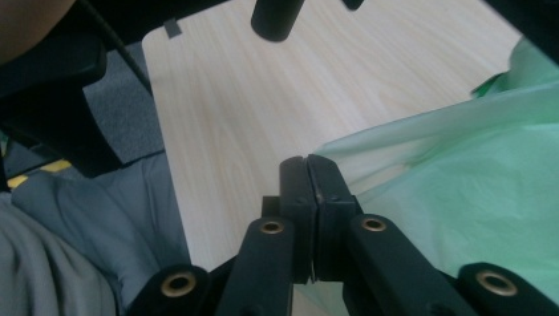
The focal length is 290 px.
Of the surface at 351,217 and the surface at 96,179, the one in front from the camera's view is the surface at 351,217.
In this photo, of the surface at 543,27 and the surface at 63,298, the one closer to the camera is the surface at 543,27.
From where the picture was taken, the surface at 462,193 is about 23 centimeters away.
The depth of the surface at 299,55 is 37 centimeters.
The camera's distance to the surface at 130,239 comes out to 29 centimeters.
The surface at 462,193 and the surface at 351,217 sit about 19 centimeters from each other.
